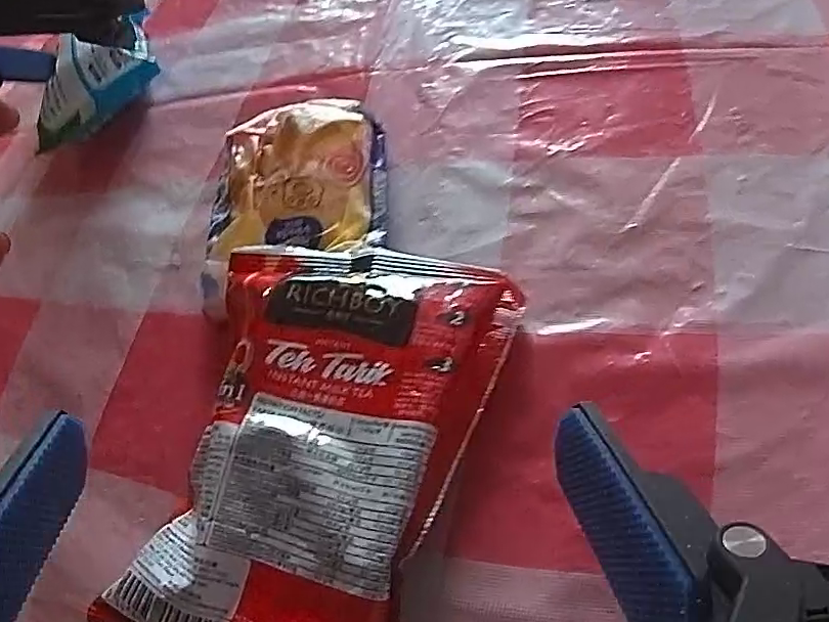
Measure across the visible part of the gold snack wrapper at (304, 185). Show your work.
Physical span: about 6.0 cm
Edges: (208, 225), (385, 152)
Span in the image = sqrt((385 - 208)^2 + (225 - 152)^2) = 191 px
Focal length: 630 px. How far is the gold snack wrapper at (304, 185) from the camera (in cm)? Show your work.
Distance = focal length * physical span / span in the image = 630 * 6.0 / 191 = 19.8 cm
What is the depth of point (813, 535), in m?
0.09
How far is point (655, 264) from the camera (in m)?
0.14
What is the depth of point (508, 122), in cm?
19.0
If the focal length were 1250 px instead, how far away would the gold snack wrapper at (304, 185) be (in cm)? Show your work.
Distance = focal length * physical span / span in the image = 1250 * 6.0 / 191 = 39.3 cm
